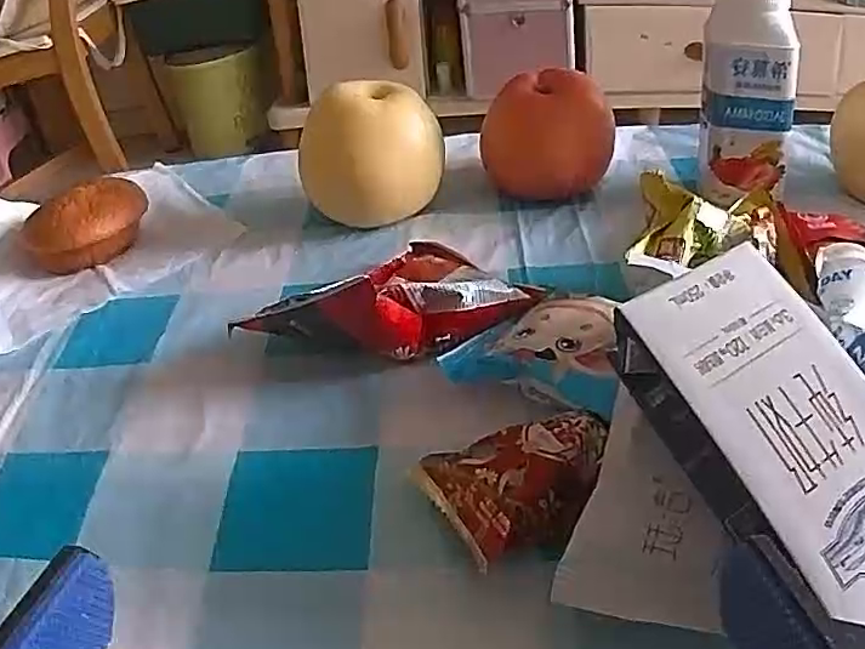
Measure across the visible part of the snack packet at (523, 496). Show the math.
Real span ≈ 4.1 cm
Edges: (502, 428), (539, 544)
Apparent span = √((539 - 502)² + (544 - 428)²) = 122 px
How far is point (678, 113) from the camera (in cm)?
147.1
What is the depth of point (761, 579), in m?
0.097
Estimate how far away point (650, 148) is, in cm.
45.9
